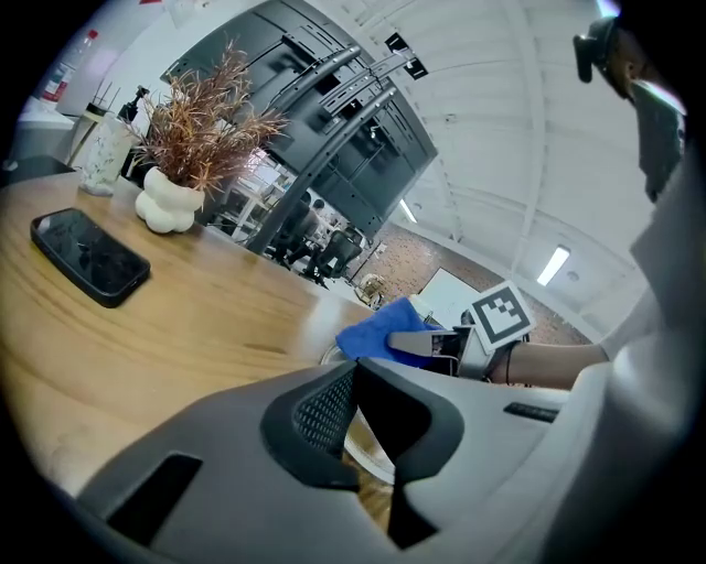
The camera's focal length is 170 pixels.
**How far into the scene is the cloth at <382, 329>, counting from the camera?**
That's 251 millimeters.

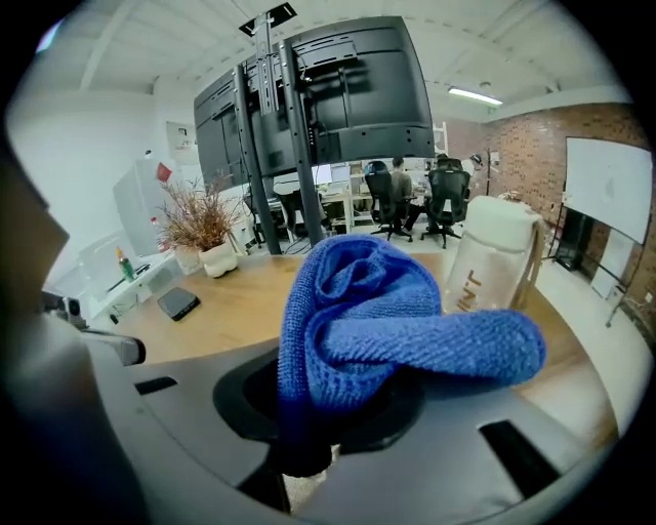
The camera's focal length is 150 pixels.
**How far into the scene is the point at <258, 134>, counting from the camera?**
That's 509 millimeters.

